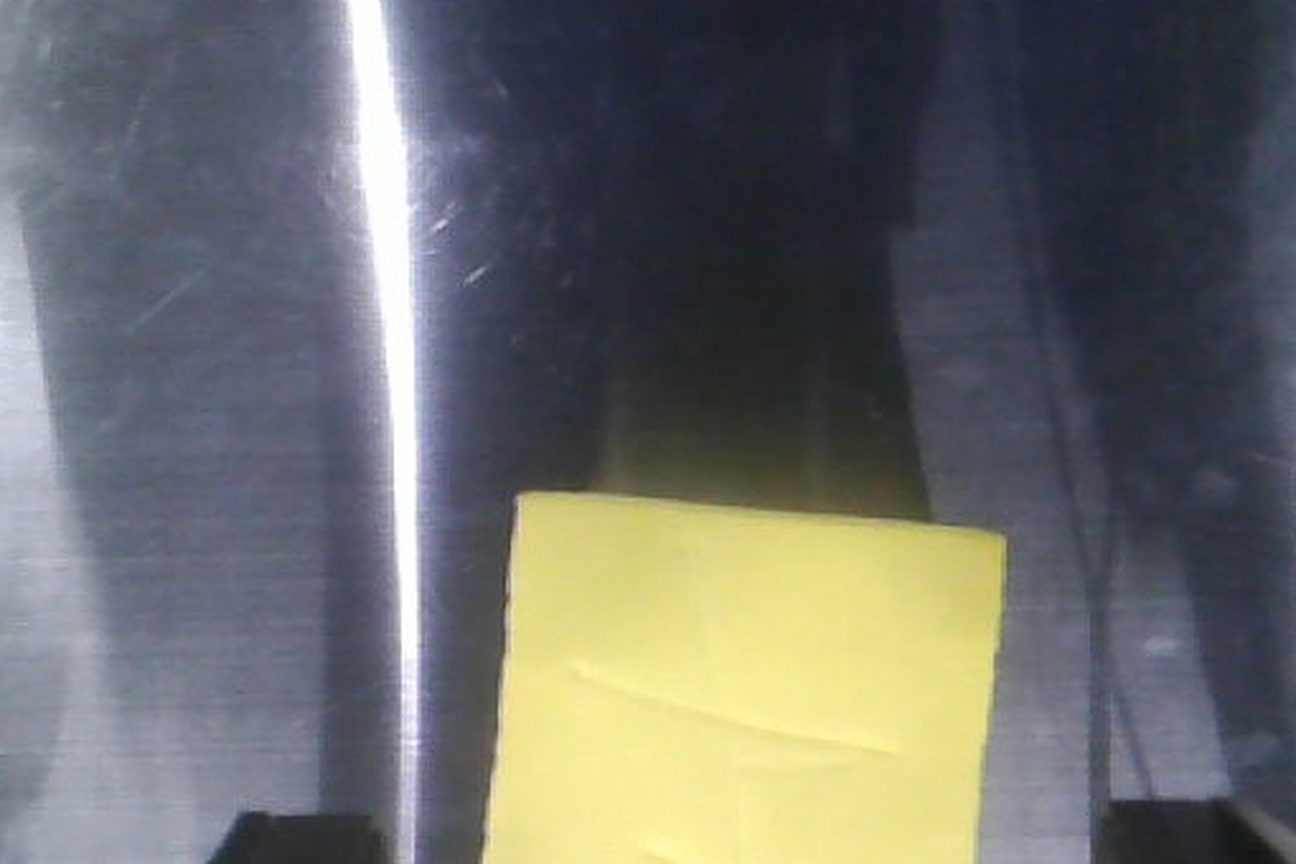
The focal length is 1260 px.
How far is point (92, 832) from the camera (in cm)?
21.9
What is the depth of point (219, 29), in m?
0.214
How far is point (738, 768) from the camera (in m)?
0.148
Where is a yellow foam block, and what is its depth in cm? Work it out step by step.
Pixel: (735, 789)
Opposite edges: (502, 727), (980, 771)
Size in pixels = √((980 - 502)² + (771 - 727)²) = 480 px
True size ≈ 5.7 cm
Depth = focal length · true size / size in pixels = 1260 · 5.7 / 480 = 15.0 cm
